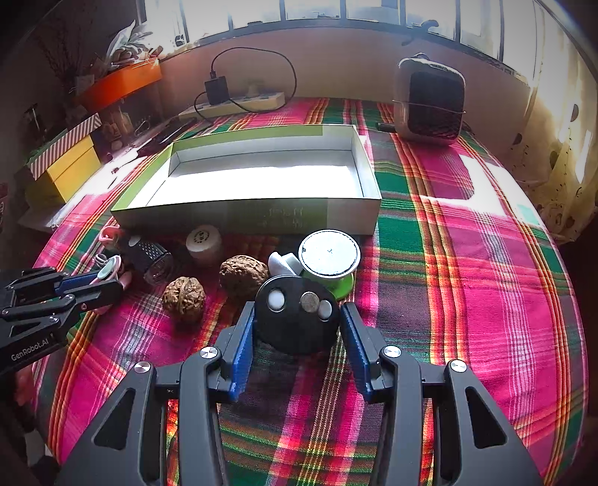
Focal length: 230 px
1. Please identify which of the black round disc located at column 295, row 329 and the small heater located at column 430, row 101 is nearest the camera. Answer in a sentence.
The nearer one is the black round disc.
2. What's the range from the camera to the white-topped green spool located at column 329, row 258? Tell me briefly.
0.124 m from the camera.
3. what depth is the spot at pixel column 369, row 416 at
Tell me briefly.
0.094 m or so.
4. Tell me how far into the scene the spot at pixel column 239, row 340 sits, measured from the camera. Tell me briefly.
Roughly 0.085 m.
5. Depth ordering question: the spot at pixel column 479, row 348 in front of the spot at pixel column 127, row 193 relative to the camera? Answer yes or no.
yes
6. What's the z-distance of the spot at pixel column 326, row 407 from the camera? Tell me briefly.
Estimated at 0.100 m.
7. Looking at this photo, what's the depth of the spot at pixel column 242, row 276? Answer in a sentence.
The spot at pixel column 242, row 276 sits about 0.127 m away.
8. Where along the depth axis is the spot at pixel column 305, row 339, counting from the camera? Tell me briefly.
Around 0.106 m.
